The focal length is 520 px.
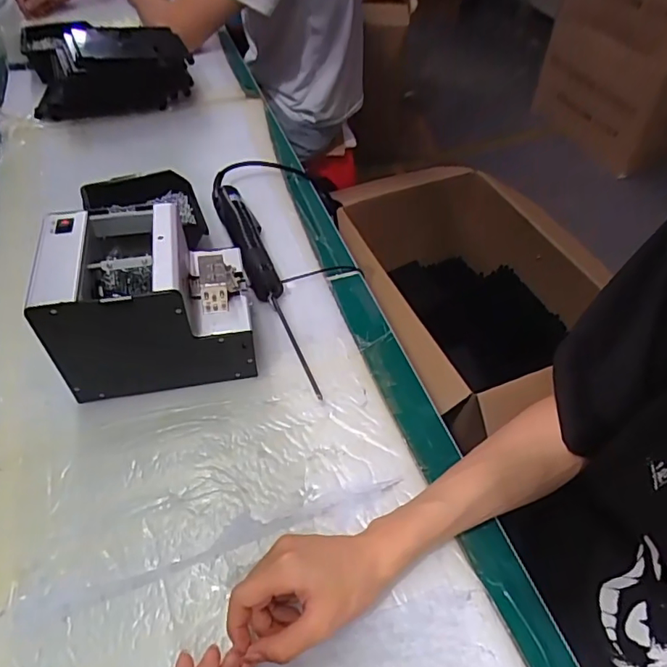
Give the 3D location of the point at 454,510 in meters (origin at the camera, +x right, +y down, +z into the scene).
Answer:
(0.095, 0.139, 0.412)

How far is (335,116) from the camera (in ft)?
4.25

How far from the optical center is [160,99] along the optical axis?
2.985ft

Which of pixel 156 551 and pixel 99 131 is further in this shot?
pixel 99 131

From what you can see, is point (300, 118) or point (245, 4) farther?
point (300, 118)

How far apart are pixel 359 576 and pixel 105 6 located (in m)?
1.46

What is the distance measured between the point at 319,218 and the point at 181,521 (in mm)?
454

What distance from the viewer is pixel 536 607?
1.388 ft

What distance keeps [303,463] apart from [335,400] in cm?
7.6

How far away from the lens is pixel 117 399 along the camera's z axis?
0.53m

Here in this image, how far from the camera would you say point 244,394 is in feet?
1.77

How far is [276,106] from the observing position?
4.047ft

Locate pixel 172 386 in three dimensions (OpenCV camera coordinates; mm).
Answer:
(-165, 55, 539)

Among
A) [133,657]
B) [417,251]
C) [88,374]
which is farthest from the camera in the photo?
[417,251]

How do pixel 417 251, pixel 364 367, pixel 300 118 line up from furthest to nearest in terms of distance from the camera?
pixel 417 251 > pixel 300 118 > pixel 364 367

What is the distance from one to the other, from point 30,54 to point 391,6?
115.5 centimetres

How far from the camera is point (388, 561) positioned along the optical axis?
0.39 m

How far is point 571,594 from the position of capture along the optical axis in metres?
0.41

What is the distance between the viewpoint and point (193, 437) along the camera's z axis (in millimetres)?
506

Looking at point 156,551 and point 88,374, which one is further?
point 88,374

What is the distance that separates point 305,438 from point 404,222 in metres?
1.00

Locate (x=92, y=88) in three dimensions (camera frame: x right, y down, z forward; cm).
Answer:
(-38.1, -38.7, 83.0)

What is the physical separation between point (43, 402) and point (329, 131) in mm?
1032
